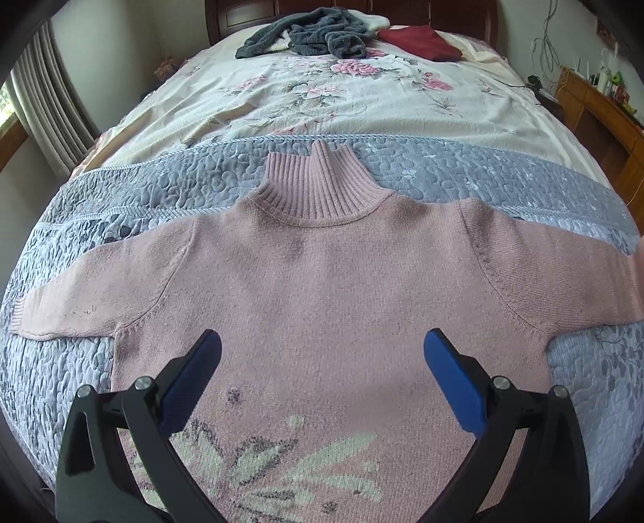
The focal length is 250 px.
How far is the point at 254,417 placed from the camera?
0.168m

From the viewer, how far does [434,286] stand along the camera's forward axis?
21.5 cm

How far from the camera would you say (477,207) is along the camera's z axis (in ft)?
0.782

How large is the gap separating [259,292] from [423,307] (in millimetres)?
156

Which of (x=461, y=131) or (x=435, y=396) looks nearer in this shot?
(x=435, y=396)

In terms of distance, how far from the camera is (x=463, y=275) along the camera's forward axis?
8.37 inches

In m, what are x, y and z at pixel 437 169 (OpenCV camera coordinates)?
(0.163, -0.136, 0.309)

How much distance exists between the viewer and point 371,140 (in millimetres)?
363

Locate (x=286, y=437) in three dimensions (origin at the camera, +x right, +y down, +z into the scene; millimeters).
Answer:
(-29, 136, 158)

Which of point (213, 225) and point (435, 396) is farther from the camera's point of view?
point (213, 225)

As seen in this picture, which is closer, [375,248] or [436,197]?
[375,248]

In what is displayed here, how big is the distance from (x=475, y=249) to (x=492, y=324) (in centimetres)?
8.2

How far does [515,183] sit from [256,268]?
38.3 centimetres

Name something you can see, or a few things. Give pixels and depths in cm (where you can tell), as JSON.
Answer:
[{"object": "grey-blue quilted cover", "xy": [442, 168], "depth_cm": 30.9}, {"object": "dark grey garment", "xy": [314, 36]}, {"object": "wooden cabinet", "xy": [603, 116]}, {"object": "pink turtleneck sweater", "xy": [322, 281], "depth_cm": 23.7}, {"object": "floral sheet", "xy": [322, 92], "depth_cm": 48.2}]

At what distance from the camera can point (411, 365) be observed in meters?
0.182

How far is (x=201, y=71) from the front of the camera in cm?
68.3

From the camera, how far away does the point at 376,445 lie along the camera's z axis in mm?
150

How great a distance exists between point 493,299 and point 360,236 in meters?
0.154
